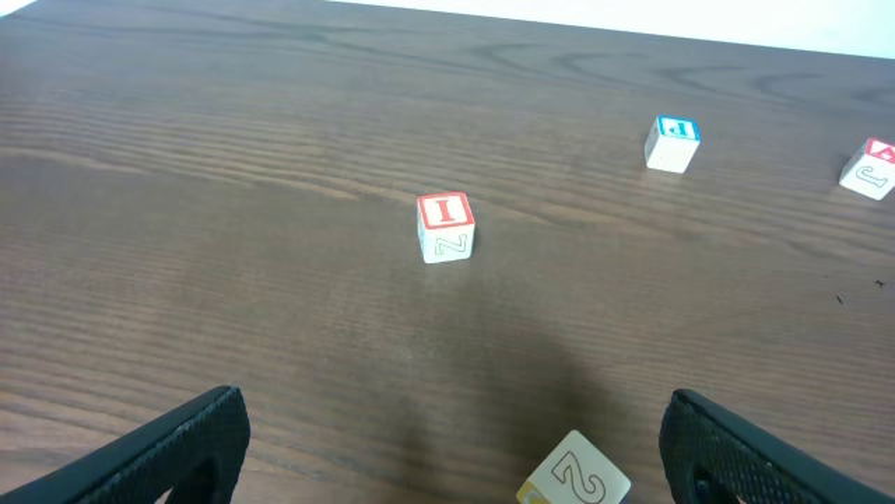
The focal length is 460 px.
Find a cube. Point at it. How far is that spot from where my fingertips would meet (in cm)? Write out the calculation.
Where the fingertips would meet: at (445, 413), depth ≈ 9.5 cm
Cube: at (445, 221), depth ≈ 26.6 cm
Forward = object depth − fingertip depth = 26.6 − 9.5 = 17.1 cm
Right of the fingertips ≈ -0.2 cm
Down from the fingertips ≈ -5.1 cm
Distance = √(forward² + right² + down²) = √(17.1² + (-0.2)² + (-5.1)²) = 17.8 cm
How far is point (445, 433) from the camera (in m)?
0.21
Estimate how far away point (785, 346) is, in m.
0.26
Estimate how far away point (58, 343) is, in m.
0.23
